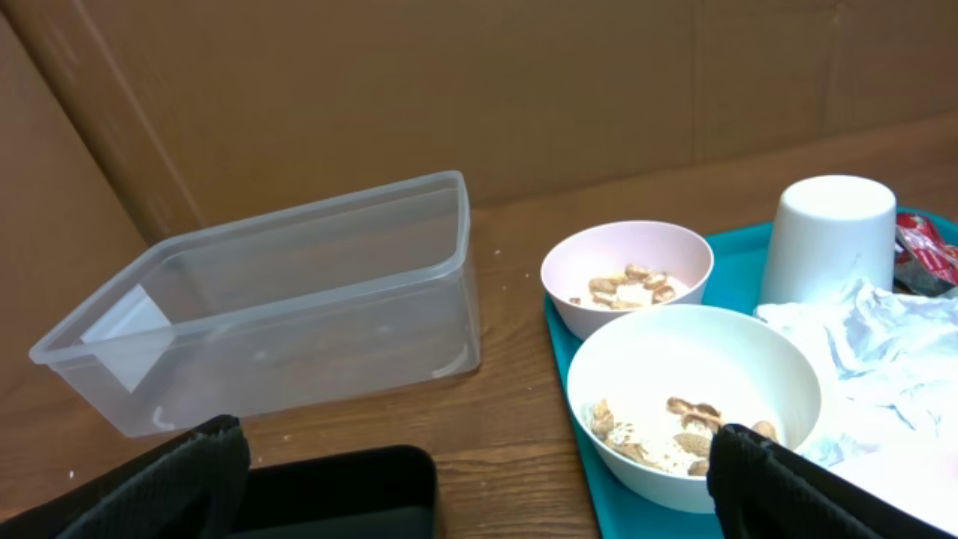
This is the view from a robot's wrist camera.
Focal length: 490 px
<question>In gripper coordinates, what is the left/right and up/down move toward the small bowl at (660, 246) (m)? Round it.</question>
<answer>Right 0.14m, down 0.08m.</answer>
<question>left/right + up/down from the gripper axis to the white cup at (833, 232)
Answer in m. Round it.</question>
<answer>Right 0.20m, down 0.03m.</answer>
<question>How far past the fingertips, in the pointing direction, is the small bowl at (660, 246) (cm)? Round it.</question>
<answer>Approx. 29cm.</answer>
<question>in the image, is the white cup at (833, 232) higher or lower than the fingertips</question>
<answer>Higher.</answer>
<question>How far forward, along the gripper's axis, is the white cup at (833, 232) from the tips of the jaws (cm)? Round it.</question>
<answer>Approx. 19cm.</answer>
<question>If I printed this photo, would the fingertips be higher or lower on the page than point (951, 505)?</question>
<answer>Higher.</answer>
